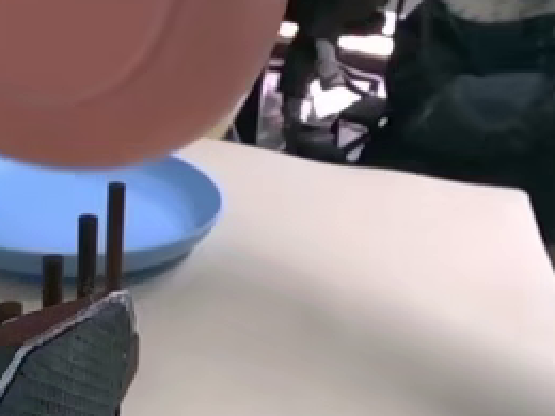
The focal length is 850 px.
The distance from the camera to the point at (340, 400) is 40.6 centimeters.
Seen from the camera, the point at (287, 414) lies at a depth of 39.1 centimeters.
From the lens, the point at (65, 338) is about 8.5 centimeters away.
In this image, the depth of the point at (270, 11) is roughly 30.3 centimeters.
